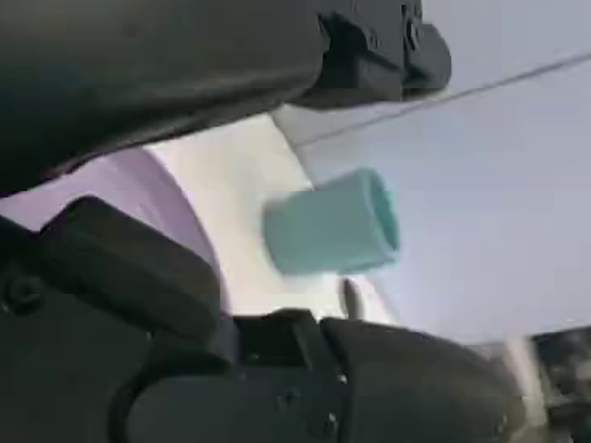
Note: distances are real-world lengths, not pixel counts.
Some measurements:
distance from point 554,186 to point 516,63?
0.150 metres
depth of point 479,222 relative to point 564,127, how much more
0.102 metres
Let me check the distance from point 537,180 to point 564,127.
0.067 metres
